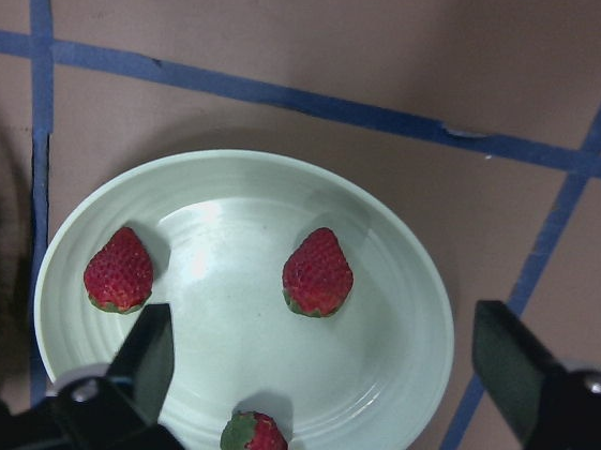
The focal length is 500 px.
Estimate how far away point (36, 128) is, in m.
0.228
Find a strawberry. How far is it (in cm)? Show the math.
Position in the image: (119, 273)
Edges: (95, 305), (145, 251)
Apparent size = √((145 - 95)² + (305 - 251)²) = 74 px
Actual size ≈ 3.2 cm
Depth = focal length × actual size / apparent size = 500 × 3.2 / 74 = 21.6 cm
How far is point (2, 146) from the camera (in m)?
0.234
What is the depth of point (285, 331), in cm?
25.4
